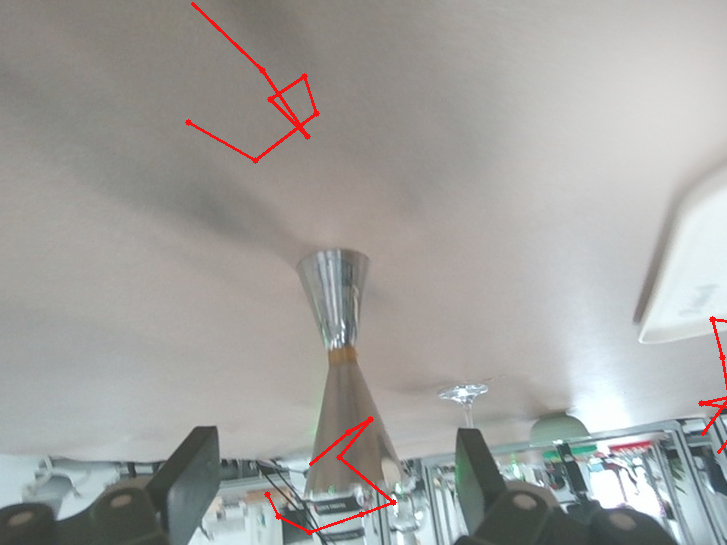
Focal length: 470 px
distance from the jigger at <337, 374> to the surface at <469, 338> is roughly 8.3 inches
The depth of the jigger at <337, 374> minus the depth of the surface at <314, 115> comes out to 2.8 inches.
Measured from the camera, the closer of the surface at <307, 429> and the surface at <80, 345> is the surface at <80, 345>.
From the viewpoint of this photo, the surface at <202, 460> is 5.5 inches away.
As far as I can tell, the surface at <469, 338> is 16.2 inches from the camera.
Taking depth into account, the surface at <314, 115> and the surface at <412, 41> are 1.6 inches apart.
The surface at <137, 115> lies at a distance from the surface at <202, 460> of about 4.3 inches.
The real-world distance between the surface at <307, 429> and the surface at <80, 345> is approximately 20.6 inches.
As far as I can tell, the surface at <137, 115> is 5.8 inches from the camera.
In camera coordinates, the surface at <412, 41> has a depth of 5.4 inches.
